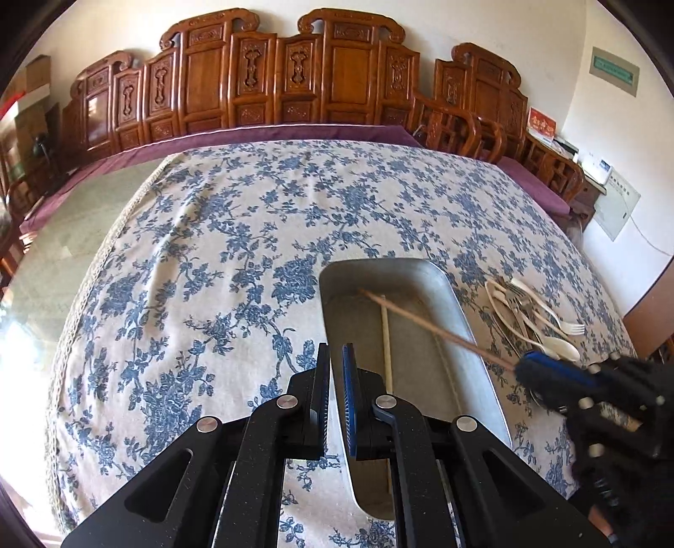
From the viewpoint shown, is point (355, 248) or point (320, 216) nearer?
point (355, 248)

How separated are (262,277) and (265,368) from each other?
0.358ft

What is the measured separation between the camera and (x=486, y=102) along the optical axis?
103.1 centimetres

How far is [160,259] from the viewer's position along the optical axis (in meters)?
0.277

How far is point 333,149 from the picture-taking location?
54.9 cm

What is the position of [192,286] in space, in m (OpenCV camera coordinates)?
(-0.165, 0.000, 0.265)

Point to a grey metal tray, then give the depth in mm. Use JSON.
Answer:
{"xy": [458, 312], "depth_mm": 213}

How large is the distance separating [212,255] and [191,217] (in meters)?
0.102

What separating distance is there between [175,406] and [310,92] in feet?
4.246

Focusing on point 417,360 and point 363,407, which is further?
point 417,360

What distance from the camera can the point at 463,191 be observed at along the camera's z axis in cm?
49.1

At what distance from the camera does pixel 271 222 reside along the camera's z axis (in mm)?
343

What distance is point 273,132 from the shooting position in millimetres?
930

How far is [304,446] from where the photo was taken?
0.217 feet

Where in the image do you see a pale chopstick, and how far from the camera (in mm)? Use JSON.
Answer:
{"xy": [385, 337], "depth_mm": 246}

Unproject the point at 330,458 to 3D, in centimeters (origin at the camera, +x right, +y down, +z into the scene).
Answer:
(-0.4, 13.5, 17.2)

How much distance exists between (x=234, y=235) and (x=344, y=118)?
1.076 metres

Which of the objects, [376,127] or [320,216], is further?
[376,127]

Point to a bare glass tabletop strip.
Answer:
(63, 253)

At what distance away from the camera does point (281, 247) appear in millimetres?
318
